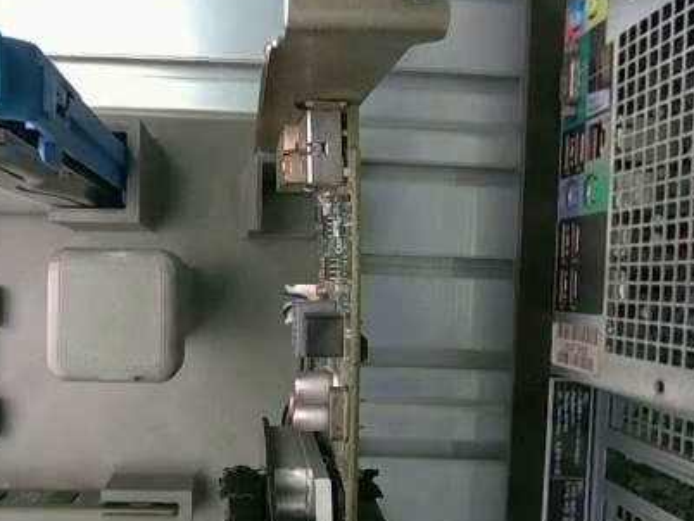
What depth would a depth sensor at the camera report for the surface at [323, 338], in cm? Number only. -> 13.5
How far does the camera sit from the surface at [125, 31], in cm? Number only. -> 28.3
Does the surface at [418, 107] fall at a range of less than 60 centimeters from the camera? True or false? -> true
